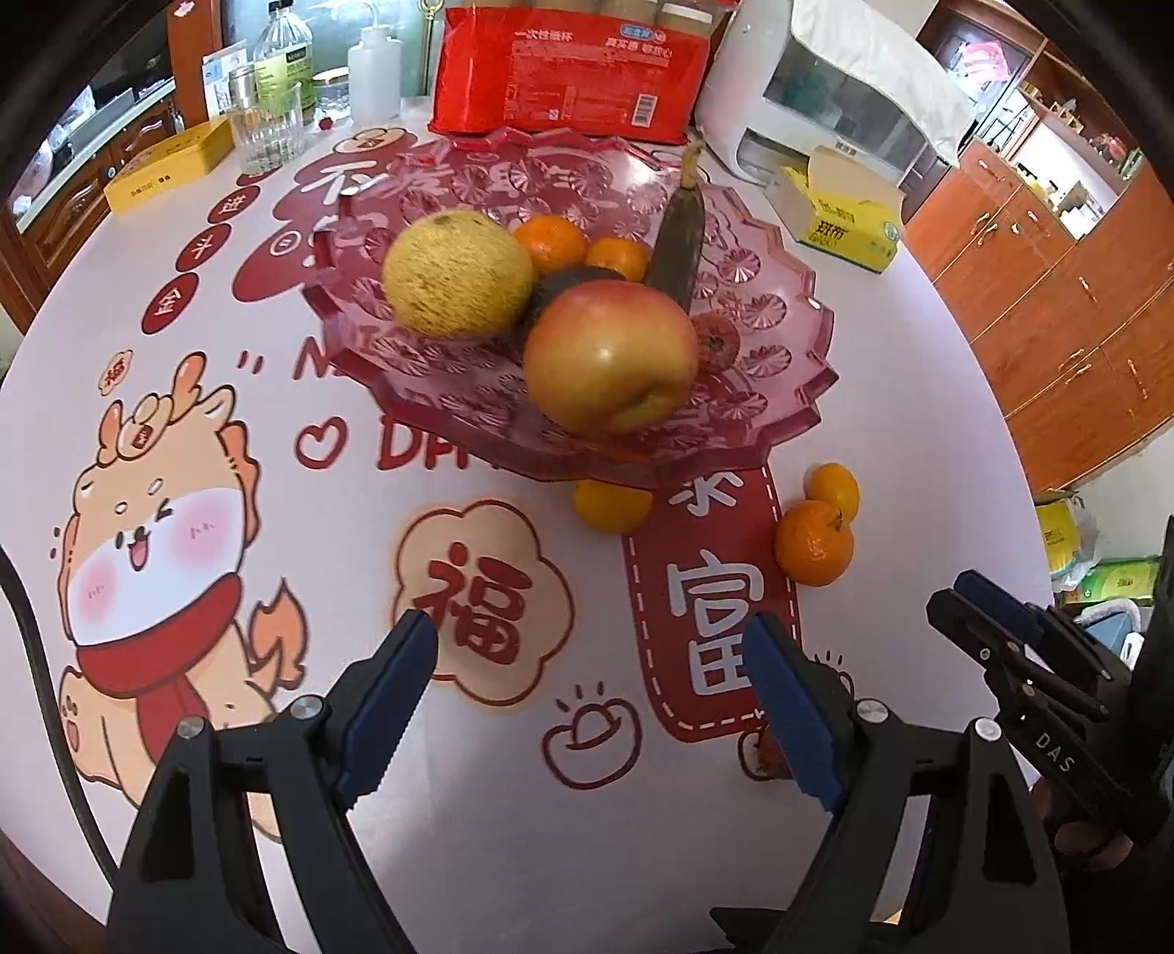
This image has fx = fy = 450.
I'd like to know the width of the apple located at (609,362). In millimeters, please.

About 63mm

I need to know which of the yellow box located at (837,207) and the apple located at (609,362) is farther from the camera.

The yellow box

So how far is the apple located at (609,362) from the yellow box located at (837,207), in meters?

About 0.407m

